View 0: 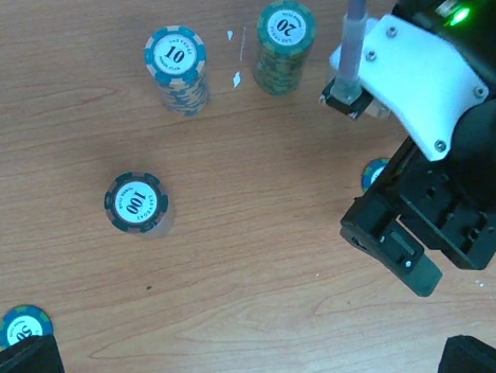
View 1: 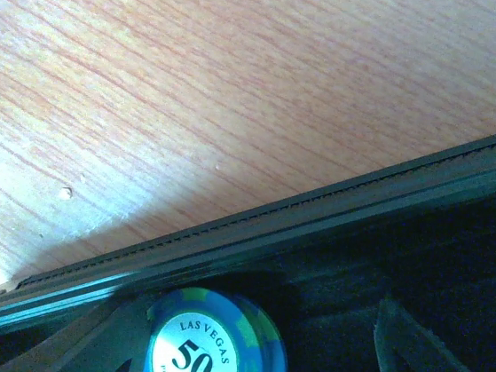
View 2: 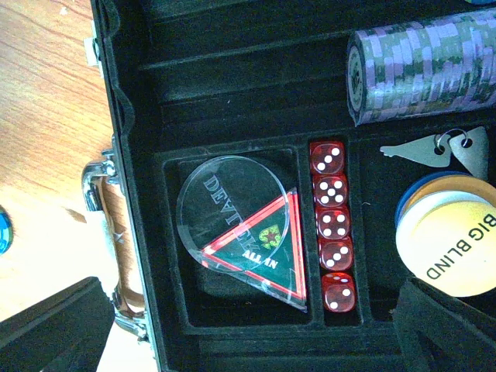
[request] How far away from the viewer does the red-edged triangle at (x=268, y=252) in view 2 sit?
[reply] Approx. 0.165 metres.
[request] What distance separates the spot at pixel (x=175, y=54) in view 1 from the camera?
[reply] Approx. 0.099 metres.
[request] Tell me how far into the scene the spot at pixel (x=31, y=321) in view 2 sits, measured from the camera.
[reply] Approx. 0.063 metres.
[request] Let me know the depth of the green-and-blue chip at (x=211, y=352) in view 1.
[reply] Approx. 0.090 metres.
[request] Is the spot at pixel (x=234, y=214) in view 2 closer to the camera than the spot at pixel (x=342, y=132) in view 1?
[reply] No.
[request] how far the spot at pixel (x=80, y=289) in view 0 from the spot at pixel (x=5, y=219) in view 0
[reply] Approx. 0.080 metres.
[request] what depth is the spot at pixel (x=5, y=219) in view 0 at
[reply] Approx. 0.316 metres.
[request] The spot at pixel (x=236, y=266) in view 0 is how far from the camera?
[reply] Approx. 0.320 metres.
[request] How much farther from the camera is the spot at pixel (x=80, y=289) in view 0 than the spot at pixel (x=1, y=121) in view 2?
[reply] 0.118 metres.
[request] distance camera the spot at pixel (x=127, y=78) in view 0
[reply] Approx. 0.340 metres.
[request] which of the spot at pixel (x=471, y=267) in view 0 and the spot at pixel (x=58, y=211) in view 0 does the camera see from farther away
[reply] The spot at pixel (x=58, y=211) in view 0.
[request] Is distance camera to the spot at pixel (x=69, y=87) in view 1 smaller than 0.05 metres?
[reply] No.
